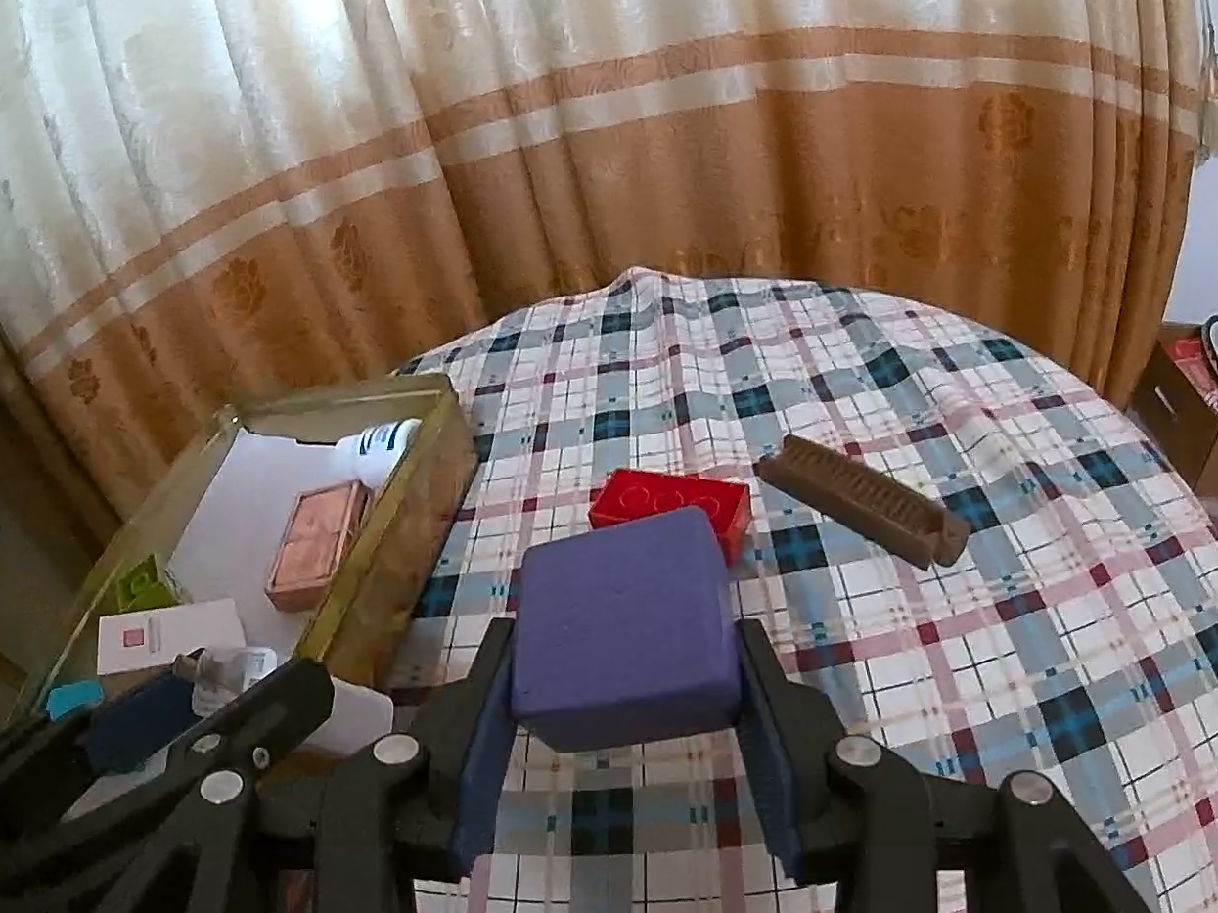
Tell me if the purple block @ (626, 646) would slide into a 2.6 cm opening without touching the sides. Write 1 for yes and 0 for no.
0
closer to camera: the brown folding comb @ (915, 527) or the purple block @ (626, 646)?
the purple block
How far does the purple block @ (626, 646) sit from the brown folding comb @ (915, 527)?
6.8 in
